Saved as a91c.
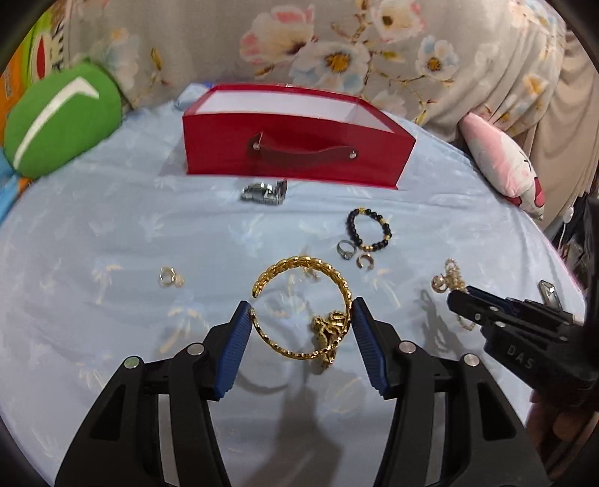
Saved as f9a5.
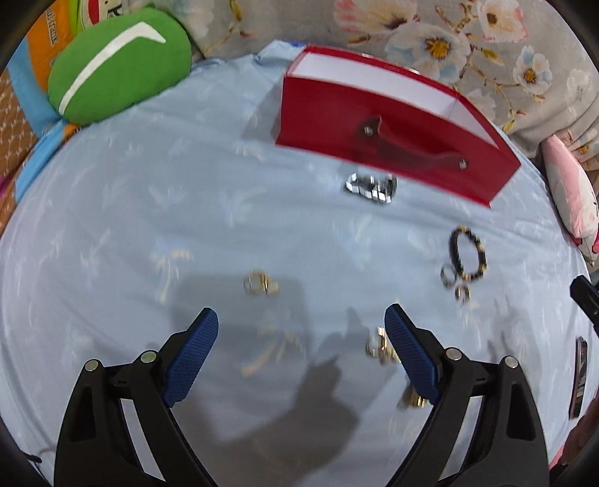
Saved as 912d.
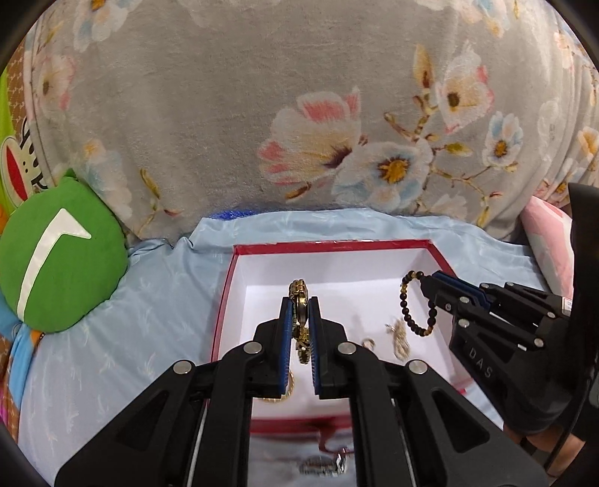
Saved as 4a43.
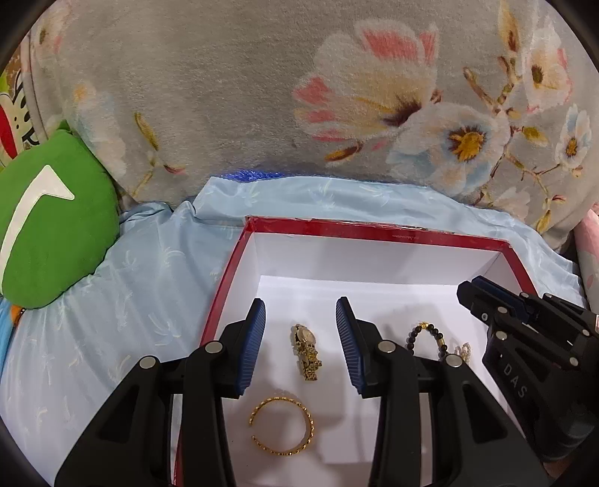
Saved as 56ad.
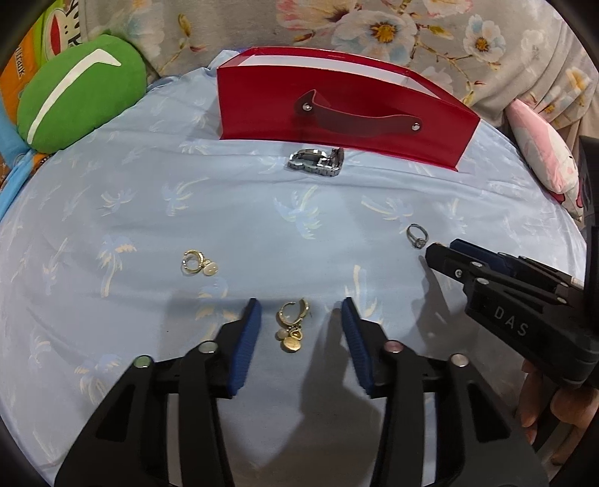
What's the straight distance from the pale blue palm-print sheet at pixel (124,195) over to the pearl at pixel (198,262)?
Looks like 0.128 m.
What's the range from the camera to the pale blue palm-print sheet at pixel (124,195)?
It's 0.176 m away.
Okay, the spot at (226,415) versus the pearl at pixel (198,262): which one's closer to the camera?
The spot at (226,415) is the nearer one.
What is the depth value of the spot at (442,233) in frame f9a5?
Somewhere near 0.209 m.
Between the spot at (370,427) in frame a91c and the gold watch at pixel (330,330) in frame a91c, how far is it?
Roughly 0.081 m.
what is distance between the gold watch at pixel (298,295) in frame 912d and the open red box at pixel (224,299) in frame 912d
Straight line: 0.177 m.
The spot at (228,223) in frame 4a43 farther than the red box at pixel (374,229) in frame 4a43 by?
About 0.101 m.
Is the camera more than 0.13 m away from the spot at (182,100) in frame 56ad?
yes
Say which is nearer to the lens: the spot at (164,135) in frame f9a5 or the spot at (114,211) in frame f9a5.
The spot at (114,211) in frame f9a5 is nearer the lens.
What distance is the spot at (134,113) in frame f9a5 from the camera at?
It's 0.296 m away.
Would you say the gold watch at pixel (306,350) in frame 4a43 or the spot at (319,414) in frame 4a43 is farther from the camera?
The more distant is the gold watch at pixel (306,350) in frame 4a43.
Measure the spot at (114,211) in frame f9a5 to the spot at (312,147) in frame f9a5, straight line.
Around 0.229 m.
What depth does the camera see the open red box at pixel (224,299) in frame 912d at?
That's 0.265 m.
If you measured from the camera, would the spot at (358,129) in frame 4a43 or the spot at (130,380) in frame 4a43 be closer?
The spot at (130,380) in frame 4a43 is nearer the lens.
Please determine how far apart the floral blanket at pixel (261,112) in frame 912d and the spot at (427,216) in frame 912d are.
Approximately 0.448 m.
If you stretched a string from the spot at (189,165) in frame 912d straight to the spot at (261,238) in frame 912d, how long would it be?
Around 0.193 m.
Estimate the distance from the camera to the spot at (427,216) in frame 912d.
It's 0.513 m away.
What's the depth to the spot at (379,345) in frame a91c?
Maybe 0.079 m.
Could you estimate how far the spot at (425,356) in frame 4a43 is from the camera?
Somewhere near 0.202 m.
